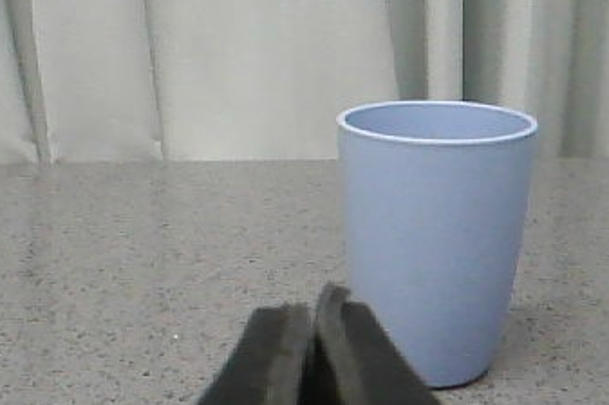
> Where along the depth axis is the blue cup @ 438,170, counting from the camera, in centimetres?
31.9 cm.
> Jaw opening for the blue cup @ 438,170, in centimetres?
6.7 cm.
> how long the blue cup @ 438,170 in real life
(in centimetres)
12.1 cm.
